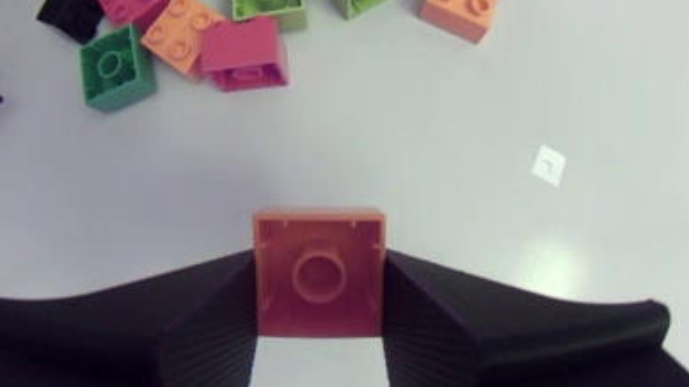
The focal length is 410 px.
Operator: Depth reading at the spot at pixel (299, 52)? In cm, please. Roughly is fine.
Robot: 18 cm
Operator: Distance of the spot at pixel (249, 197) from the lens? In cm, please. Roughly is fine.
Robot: 18 cm
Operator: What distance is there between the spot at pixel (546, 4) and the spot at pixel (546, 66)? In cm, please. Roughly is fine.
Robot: 4 cm
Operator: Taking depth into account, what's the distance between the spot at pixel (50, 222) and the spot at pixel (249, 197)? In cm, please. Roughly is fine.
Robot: 12 cm
